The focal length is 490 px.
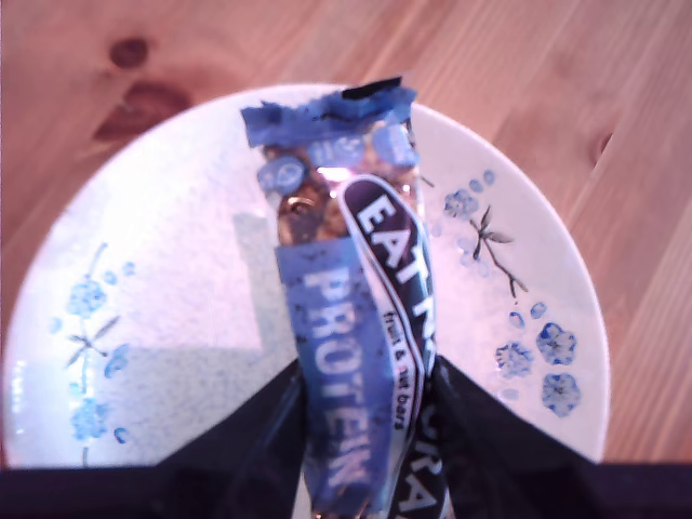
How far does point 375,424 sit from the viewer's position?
11.2cm

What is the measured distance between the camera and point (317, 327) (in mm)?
108

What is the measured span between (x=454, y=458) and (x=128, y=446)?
4.70 inches

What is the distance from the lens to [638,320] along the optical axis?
21.3cm

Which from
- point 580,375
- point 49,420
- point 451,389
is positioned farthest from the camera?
point 580,375

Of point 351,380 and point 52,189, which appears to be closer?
point 351,380

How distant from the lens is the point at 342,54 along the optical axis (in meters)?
0.214

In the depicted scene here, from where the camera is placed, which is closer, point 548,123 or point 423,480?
point 423,480

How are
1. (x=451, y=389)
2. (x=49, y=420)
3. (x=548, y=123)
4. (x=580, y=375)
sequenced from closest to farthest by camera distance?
(x=451, y=389), (x=49, y=420), (x=580, y=375), (x=548, y=123)

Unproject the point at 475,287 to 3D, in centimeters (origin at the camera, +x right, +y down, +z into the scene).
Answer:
(4.8, 0.9, 19.4)

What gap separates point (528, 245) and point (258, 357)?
0.109 meters

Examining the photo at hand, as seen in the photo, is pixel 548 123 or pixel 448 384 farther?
pixel 548 123

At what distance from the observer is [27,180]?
191 millimetres

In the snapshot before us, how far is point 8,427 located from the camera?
14.3cm

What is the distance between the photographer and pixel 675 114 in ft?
0.755

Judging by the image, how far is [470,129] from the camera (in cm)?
21.6

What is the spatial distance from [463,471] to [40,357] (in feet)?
0.434

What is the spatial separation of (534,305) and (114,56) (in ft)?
0.642

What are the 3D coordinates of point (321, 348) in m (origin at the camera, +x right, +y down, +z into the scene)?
(-0.007, 0.019, 0.109)

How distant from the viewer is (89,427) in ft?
0.532

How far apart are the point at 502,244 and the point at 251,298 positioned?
0.098 m

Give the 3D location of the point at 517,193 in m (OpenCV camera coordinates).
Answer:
(0.059, -0.026, 0.176)

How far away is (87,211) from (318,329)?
0.097 metres
